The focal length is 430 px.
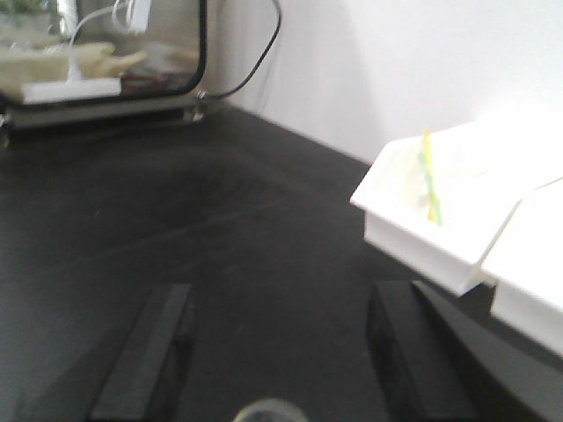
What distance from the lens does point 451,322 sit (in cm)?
9.1

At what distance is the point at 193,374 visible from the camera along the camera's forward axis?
33.9 centimetres

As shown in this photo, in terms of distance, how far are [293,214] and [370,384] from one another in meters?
0.283

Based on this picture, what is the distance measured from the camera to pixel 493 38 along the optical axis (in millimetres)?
577

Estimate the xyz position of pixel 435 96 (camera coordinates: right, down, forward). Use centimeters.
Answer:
(23.0, -15.2, 65.9)

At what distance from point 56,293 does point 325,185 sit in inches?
16.25

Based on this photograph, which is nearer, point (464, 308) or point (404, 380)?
point (404, 380)

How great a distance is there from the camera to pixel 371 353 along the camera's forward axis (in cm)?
11.1

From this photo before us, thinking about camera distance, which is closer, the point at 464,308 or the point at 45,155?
the point at 464,308

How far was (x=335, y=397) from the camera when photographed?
33.0cm

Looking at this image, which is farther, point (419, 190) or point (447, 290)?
point (419, 190)

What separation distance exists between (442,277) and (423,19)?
1.302 ft

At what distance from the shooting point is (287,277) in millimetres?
462

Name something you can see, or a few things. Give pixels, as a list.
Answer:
- glass-fronted box (106,53)

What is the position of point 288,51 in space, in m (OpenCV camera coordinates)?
(0.015, -0.296, 0.885)

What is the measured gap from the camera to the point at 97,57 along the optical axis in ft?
2.835

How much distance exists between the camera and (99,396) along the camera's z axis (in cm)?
7.5

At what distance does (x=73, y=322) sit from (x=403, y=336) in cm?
36.0
